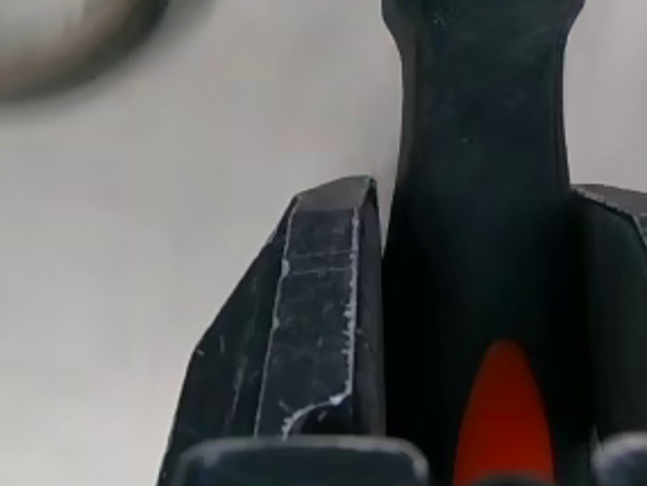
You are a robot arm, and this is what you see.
**Question:** Estimate depth: the point at (296, 53). Report lengths in centimeters. No need to be exact.
**Answer:** 13cm.

**Question:** In terms of distance to the camera, which is greater: the point at (17, 189) or the point at (375, 221)?
**Answer:** The point at (17, 189).

**Question:** Looking at this photo, is the point at (250, 357) or the point at (452, 35) farther from where the picture was taken?
**Answer:** The point at (452, 35).

